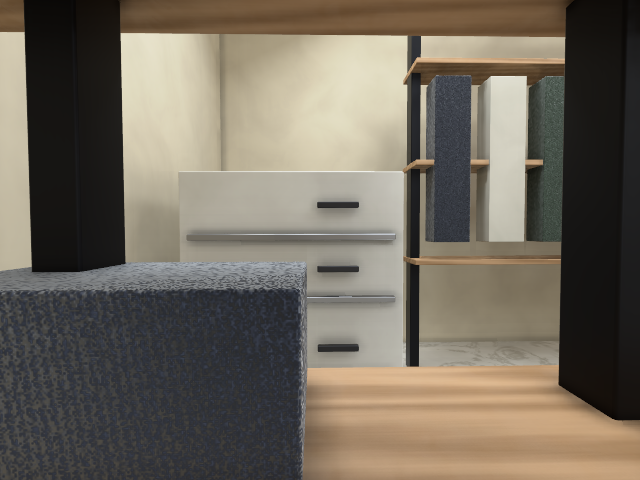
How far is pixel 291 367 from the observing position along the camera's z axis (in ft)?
0.737

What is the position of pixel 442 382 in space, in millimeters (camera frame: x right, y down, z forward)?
(162, 188, 419)

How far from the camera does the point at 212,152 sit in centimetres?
192.1

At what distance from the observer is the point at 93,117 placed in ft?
1.111

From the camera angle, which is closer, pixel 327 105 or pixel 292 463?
pixel 292 463

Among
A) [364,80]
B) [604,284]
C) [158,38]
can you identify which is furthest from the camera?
[364,80]

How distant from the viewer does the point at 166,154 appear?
4.328ft

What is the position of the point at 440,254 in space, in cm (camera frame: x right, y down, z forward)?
(81.2, 9.8, 214.3)

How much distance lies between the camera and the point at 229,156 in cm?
209.5

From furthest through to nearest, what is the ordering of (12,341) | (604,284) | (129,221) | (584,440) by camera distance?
1. (129,221)
2. (604,284)
3. (584,440)
4. (12,341)

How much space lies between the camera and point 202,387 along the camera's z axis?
0.735 ft

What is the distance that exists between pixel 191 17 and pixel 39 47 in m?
0.179

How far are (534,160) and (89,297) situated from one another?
6.224 ft

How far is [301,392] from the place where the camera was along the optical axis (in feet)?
0.751

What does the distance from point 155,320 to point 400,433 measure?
0.254m

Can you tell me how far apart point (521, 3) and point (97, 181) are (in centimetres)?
54.0

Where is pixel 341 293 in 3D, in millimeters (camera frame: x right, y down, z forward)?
(70, 173, 1030)

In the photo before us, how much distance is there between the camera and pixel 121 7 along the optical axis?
1.294 ft

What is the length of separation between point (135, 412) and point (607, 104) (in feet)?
1.727

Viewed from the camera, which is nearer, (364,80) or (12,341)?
(12,341)

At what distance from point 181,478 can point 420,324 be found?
2.119 metres

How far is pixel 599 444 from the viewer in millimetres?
297

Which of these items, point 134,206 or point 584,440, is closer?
point 584,440
